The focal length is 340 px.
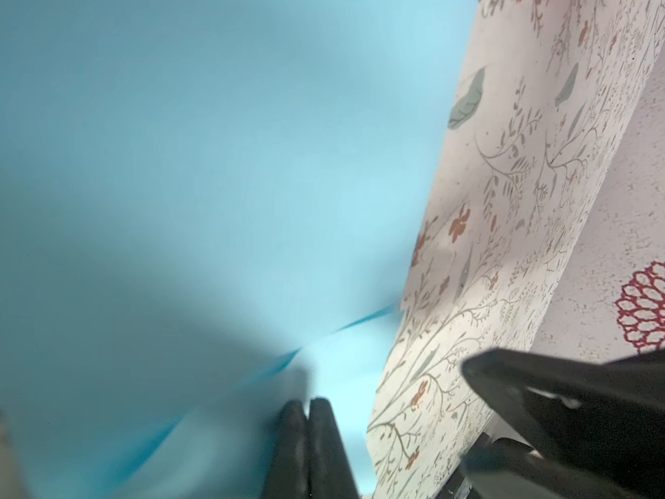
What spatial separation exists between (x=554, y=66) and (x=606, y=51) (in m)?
0.12

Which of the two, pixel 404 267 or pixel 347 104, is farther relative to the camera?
pixel 404 267

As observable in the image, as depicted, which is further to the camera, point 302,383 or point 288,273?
point 302,383

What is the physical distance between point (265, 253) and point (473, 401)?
0.35 m

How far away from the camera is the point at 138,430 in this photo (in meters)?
0.06

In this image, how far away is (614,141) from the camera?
0.47 metres

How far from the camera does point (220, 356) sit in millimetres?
68

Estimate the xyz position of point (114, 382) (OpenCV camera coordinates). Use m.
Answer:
(-0.035, 0.020, 0.053)

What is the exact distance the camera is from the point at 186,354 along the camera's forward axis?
0.06 m

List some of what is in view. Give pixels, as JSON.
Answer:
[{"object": "soft blurred blue field", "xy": [170, 137]}]

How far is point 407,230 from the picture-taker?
109 millimetres

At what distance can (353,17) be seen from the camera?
0.06 m

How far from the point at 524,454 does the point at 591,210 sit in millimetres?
660

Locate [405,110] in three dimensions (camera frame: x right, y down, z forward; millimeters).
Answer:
(18, -33, 83)

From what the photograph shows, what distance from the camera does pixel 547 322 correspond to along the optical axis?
652 millimetres

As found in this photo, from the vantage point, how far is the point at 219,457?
0.258 ft

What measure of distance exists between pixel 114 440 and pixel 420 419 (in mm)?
192

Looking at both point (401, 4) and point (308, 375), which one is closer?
point (401, 4)
